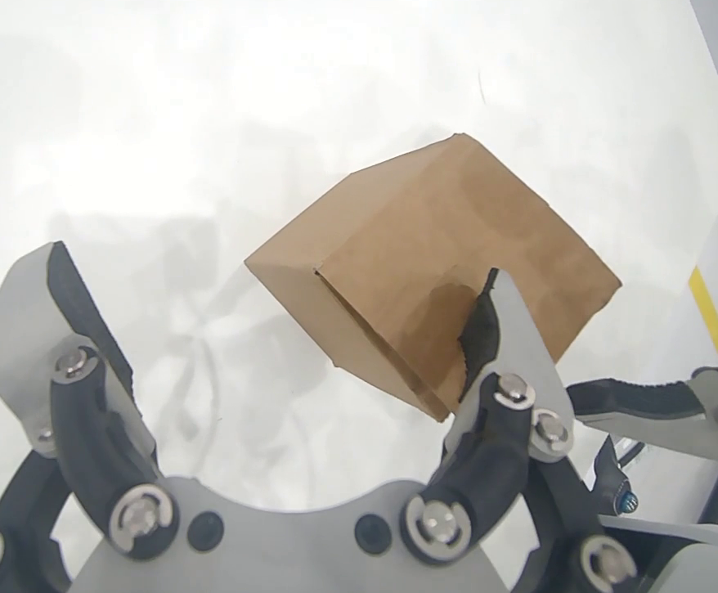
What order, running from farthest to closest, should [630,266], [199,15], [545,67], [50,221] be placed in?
[630,266] > [545,67] > [199,15] > [50,221]

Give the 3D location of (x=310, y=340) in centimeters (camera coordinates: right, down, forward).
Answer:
(-2.6, 2.3, 21.1)

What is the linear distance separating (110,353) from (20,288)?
2.3 centimetres

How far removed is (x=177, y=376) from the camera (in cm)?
17.6

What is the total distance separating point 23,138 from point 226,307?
0.113 metres

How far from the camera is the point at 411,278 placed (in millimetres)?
129

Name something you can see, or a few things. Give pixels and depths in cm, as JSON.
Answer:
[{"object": "carton", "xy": [437, 276], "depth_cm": 13.2}]

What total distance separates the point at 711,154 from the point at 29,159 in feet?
2.021

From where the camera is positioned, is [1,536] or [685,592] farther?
[685,592]

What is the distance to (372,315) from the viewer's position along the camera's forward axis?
0.123m

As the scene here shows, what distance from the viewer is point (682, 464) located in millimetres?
1747

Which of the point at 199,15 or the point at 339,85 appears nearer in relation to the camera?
the point at 199,15

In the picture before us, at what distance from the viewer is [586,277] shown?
0.491ft

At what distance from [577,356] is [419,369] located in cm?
26.3

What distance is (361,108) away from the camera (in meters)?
0.214

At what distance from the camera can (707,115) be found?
17.51 inches

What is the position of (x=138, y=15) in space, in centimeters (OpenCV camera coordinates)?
(-9.7, -12.6, 14.8)

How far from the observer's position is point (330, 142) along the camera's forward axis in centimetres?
20.6
